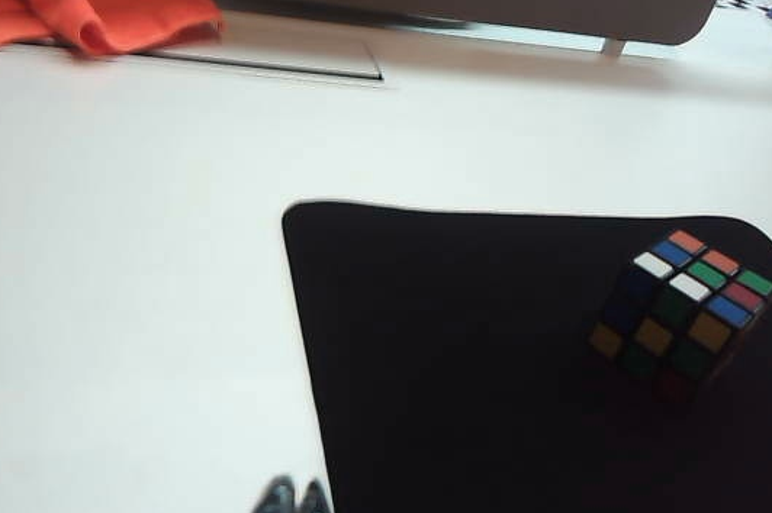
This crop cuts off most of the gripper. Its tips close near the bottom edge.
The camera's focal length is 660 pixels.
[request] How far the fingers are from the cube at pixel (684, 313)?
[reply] Approximately 274mm
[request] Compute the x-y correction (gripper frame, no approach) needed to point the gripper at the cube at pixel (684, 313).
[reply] 161mm to the right, then 103mm down
